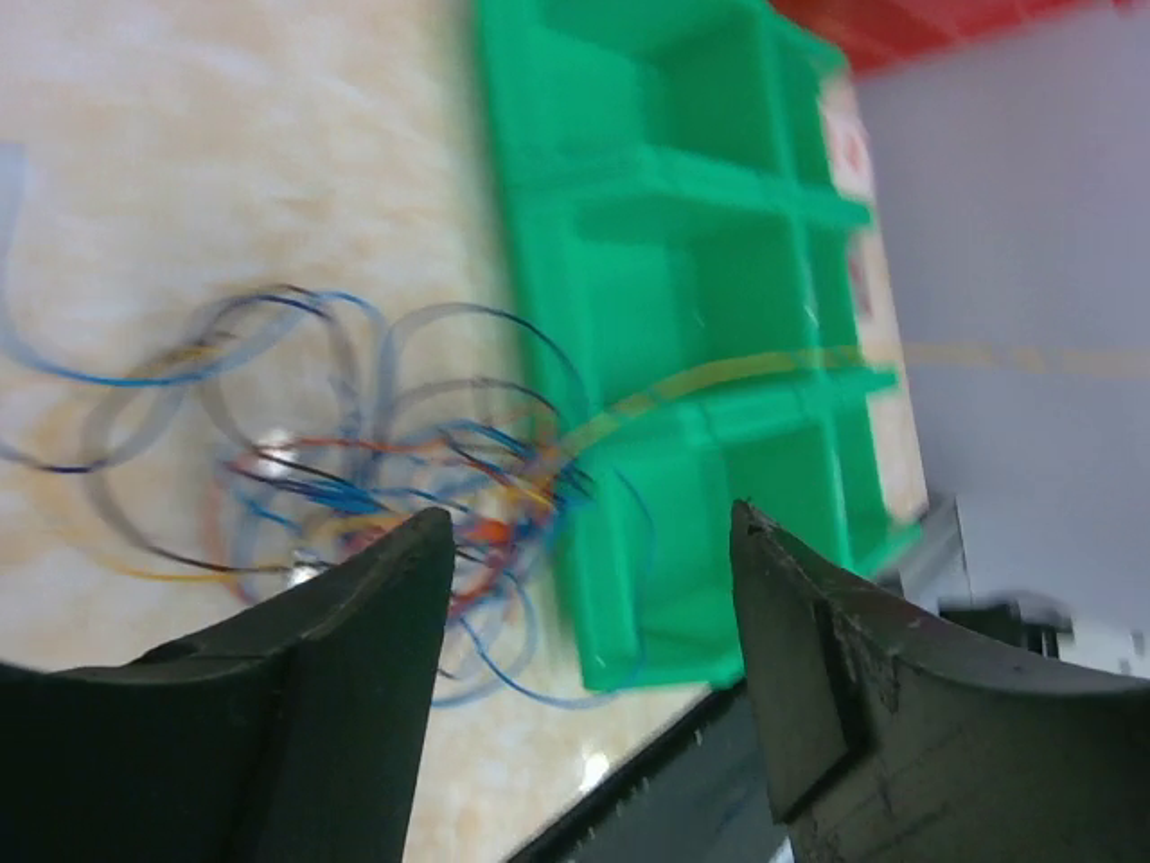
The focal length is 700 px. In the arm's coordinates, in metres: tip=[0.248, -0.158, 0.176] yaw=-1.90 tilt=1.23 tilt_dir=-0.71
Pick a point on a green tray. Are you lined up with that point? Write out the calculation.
Green tray: at (676, 220)
Spot straight below the gripper: (275, 542)
Error right in the image ≈ 0.182 m
Error up in the image ≈ 0.179 m
Image right, in the arm's axes = (cos(yaw), sin(yaw)) = (cos(-1.90), sin(-1.90)) = (-0.323, -0.946)
Image up, in the arm's axes = (-sin(yaw), cos(yaw)) = (0.946, -0.323)
Move = error right · image right + error up · image up = 0.182 · (-0.323, -0.946) + 0.179 · (0.946, -0.323) = (0.111, -0.230) m
Target = tip + move = (0.248, -0.158) + (0.111, -0.230) = (0.359, -0.388) m
Distance to move = √(0.111² + (-0.230)²) = 0.255 m
Lined up (within 0.02 m)? 0.255 ≥ 0.02, so no
